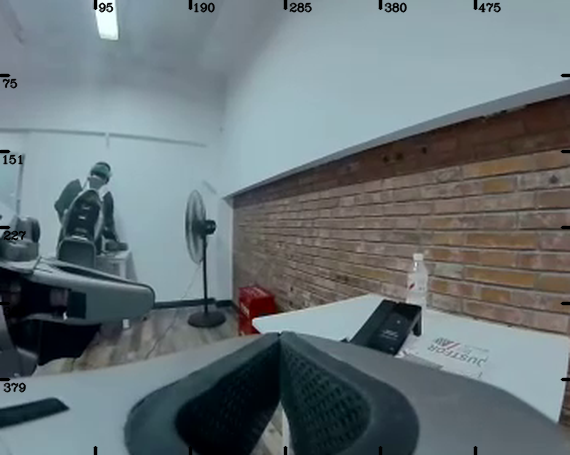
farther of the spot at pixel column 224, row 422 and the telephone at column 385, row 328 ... telephone at column 385, row 328
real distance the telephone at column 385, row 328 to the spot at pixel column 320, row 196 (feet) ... 3.4
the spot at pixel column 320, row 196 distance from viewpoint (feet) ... 4.9
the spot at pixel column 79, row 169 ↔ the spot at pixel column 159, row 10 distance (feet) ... 6.8
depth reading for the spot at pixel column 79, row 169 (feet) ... 7.8
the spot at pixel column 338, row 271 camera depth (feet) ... 4.4
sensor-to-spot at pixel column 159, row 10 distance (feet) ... 5.9
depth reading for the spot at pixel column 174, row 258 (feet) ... 9.5
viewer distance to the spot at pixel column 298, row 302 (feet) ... 5.6
